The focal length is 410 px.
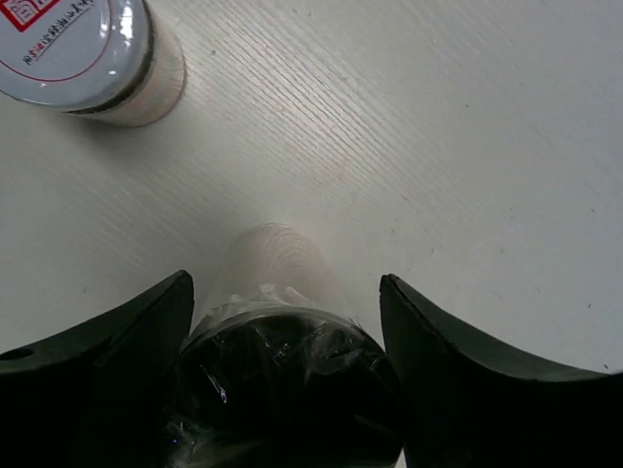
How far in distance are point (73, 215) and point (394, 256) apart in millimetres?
196

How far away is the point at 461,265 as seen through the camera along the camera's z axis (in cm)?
27.4

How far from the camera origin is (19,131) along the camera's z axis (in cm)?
22.4

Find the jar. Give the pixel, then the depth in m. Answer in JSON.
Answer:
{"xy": [284, 383], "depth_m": 0.108}

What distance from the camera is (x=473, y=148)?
0.261m

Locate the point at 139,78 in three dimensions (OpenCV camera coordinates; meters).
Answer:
(-0.066, -0.060, 0.157)

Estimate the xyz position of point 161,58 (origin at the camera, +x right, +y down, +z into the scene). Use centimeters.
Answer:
(-6.3, -7.4, 17.2)

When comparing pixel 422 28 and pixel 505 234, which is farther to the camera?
pixel 505 234

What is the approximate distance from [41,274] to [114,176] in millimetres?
74

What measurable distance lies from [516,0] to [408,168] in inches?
4.63

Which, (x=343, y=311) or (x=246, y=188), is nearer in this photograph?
(x=246, y=188)

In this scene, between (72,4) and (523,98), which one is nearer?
(72,4)

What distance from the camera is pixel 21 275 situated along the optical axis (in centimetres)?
23.9

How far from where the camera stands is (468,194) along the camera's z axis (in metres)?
0.266

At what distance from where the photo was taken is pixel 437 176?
26.1 centimetres

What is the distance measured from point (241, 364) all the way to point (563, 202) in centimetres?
25.7

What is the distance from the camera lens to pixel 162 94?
0.197 metres

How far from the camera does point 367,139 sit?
0.251 m
